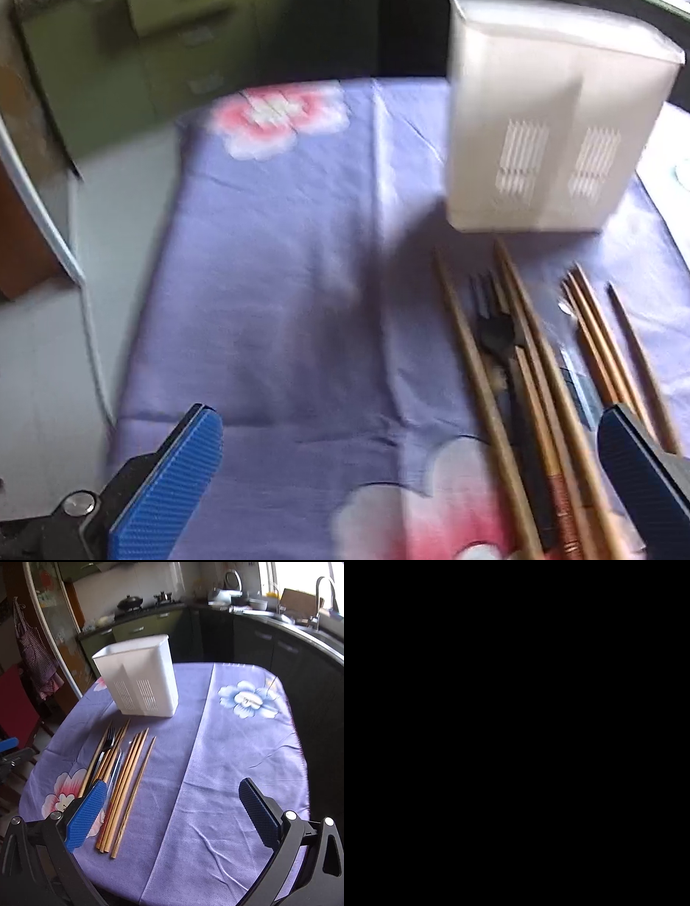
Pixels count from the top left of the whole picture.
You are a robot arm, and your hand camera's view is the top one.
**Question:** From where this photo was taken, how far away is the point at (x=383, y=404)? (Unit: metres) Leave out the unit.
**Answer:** 0.246

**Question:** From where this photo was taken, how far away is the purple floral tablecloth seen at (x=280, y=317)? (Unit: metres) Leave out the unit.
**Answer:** 0.289

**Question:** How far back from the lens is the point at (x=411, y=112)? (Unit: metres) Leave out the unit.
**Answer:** 0.439

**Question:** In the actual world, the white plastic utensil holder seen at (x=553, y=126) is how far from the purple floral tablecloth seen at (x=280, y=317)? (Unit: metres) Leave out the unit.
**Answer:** 0.210

